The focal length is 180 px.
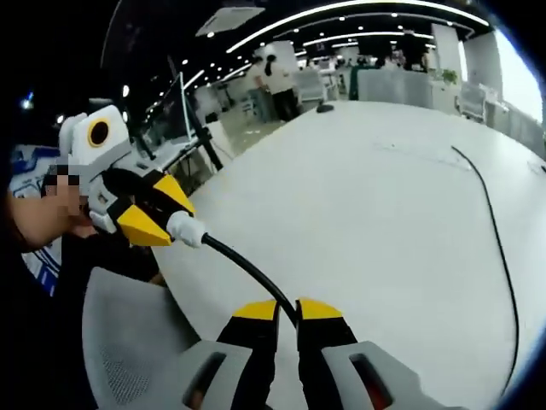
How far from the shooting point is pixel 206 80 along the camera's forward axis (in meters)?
4.034

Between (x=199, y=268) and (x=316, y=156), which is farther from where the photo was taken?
(x=316, y=156)

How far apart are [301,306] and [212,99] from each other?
5.918 m

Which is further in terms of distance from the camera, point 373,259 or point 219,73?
point 219,73

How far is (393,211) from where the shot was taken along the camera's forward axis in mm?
267

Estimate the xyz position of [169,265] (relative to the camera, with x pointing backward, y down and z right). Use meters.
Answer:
(-0.343, 0.120, -0.254)

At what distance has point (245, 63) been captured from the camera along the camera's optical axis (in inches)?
167.44

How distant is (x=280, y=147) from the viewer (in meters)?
0.594

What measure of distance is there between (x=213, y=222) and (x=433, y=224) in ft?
1.464

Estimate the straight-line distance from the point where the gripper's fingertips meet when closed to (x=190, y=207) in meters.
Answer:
0.098

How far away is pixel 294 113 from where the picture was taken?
3306 millimetres

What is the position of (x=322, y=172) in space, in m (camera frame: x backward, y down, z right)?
(-0.409, -0.092, 0.098)

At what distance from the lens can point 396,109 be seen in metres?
0.630

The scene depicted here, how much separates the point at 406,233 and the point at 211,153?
741 millimetres

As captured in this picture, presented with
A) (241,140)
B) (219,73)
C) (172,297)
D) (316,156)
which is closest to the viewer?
(172,297)

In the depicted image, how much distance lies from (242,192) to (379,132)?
471 mm

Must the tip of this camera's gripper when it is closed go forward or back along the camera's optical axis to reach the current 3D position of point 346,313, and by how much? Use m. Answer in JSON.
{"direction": "forward", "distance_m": 0.059}

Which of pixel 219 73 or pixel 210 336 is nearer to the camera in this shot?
pixel 210 336

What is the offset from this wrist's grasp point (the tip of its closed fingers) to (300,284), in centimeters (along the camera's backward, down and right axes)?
(-10.9, 3.7, 2.3)

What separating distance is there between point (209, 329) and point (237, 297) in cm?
7.1

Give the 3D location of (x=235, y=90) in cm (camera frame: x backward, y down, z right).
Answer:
(-457.9, -377.8, -142.8)

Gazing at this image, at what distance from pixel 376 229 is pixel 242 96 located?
5481mm

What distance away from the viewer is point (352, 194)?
0.329 meters

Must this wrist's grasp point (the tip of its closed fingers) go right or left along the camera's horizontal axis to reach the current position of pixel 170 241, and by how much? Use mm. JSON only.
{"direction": "left", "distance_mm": 84}

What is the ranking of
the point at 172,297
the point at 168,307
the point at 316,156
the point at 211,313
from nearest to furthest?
the point at 211,313 < the point at 168,307 < the point at 172,297 < the point at 316,156

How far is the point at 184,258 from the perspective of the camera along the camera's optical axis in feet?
1.132

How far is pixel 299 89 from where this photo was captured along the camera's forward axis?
8.003 feet
